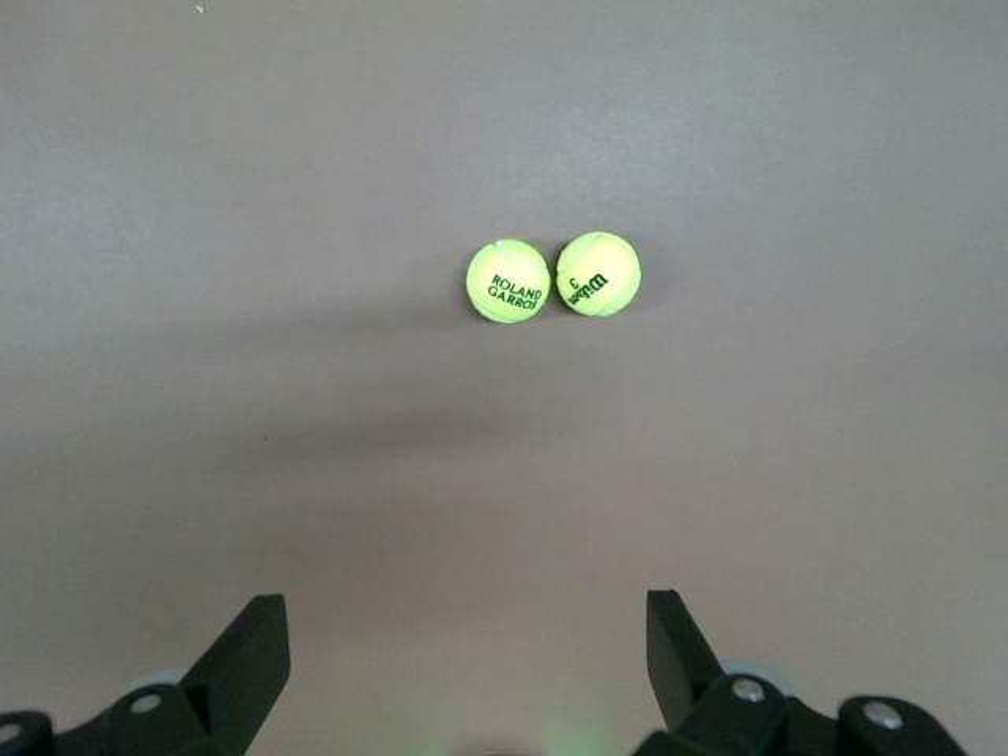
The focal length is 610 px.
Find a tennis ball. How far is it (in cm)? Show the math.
Location: (596, 266)
Edge pixels: (599, 232), (599, 315)
Apparent size = 315 - 232 = 83 px
Real size ≈ 6.5 cm
Depth = focal length × real size / apparent size = 610 × 6.5 / 83 = 47.8 cm
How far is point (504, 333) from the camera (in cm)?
54.3
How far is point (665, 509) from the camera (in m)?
0.584
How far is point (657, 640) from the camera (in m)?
0.140
